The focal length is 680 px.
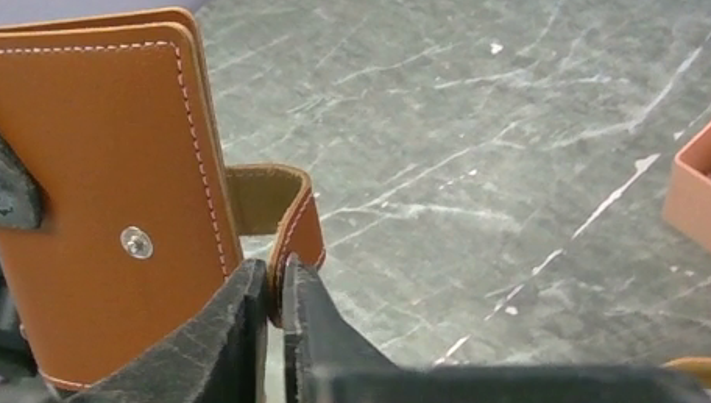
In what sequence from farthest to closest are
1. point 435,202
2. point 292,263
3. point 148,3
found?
point 148,3
point 435,202
point 292,263

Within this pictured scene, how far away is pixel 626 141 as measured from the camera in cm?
57.9

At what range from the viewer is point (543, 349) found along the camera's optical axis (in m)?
0.519

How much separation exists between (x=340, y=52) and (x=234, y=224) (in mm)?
572

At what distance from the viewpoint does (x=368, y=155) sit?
2.101 ft

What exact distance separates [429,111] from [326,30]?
164 mm

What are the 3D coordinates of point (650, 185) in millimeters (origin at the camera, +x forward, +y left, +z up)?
(556, -234, 13)

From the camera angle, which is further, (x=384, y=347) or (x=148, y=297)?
(x=384, y=347)

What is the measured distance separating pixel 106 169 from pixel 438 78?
533 mm

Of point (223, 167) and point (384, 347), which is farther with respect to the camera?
point (384, 347)

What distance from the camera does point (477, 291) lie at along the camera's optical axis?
0.553 m

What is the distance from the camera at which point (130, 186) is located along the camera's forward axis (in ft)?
0.515

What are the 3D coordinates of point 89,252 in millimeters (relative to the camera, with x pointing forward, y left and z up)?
(171, 69, -13)

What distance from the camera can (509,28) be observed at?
26.18 inches

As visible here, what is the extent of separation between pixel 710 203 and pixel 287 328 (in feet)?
1.469

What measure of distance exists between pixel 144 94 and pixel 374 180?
485mm

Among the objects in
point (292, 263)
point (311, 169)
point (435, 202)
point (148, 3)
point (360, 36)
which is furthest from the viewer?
point (148, 3)

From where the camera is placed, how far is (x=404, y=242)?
1.933 feet

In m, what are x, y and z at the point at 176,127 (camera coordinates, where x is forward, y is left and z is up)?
(0.145, 0.039, 0.016)

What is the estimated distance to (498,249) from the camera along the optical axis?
22.22 inches

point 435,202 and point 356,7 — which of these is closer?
point 435,202

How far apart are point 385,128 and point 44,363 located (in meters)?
0.483

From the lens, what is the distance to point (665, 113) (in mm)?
582
